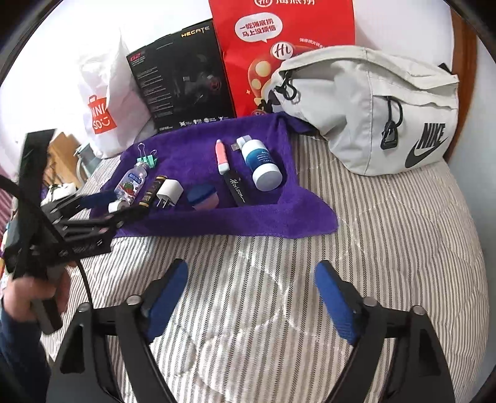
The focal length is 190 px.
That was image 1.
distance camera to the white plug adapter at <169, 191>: 244 millimeters
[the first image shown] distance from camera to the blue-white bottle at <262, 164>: 228 millimeters
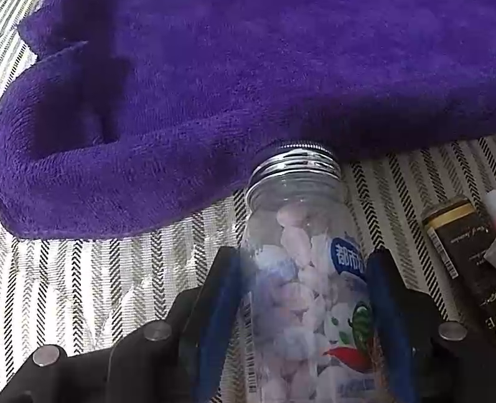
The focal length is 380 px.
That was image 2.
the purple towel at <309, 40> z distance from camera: 171 millimeters
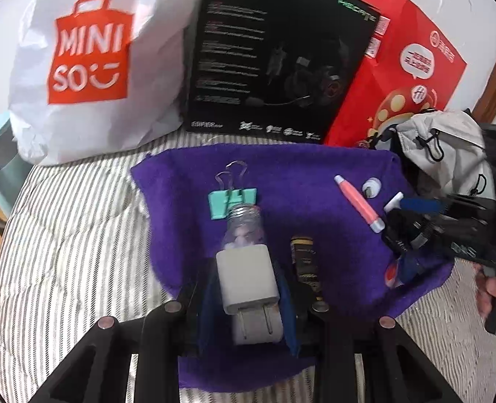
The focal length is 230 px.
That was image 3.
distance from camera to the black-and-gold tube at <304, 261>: 187 millimeters
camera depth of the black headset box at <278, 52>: 211 millimeters
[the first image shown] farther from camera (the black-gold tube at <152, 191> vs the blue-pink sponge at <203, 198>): The black-gold tube
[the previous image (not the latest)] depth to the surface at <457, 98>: 118 millimeters
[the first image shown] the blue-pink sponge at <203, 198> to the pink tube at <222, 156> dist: 98 millimeters
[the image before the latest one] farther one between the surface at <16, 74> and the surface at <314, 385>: The surface at <16, 74>
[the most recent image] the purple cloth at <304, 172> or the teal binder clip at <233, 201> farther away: The purple cloth
